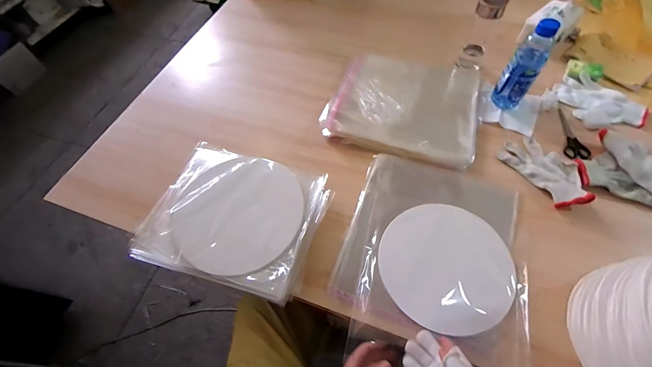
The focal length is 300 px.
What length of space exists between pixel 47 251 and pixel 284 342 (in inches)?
54.59

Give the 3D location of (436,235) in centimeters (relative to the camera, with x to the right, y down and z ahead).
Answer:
(21.1, 9.9, 57.1)

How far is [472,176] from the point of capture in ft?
2.17

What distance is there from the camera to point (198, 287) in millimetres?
1279

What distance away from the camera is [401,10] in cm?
101.3

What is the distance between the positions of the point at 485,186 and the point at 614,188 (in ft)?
0.80

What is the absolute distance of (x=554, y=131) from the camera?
0.69 metres

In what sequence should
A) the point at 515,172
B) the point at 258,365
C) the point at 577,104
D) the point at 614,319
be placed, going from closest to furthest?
the point at 614,319 < the point at 258,365 < the point at 515,172 < the point at 577,104

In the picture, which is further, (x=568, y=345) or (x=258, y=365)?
(x=258, y=365)

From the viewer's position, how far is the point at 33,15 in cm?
188.2

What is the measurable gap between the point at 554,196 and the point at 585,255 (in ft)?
0.40

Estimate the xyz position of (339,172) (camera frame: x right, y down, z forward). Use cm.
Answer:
(3.1, -2.5, 67.8)

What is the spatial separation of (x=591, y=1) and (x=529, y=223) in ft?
2.78

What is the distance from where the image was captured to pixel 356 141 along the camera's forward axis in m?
0.72

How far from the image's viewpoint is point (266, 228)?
21.12 inches

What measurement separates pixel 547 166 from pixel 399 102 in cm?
34.6

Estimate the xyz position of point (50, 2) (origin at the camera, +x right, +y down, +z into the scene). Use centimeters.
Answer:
(-177.2, -116.5, 192.4)

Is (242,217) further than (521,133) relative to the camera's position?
No

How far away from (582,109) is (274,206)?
743mm

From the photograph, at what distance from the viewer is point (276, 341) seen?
0.60 meters

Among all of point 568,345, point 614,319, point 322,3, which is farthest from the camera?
point 322,3

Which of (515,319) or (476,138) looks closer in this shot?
(515,319)

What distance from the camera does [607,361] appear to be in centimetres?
42.1
